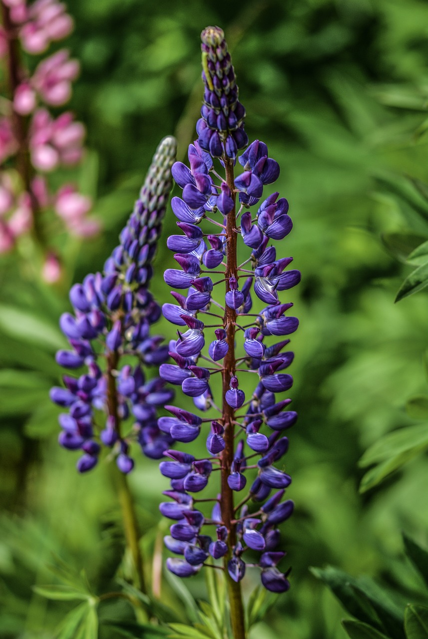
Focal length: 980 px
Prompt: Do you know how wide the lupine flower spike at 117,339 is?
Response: Around 2.2 in.

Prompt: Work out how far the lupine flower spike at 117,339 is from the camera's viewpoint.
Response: Around 20.4 in.

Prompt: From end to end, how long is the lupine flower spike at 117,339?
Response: Around 7.2 in.

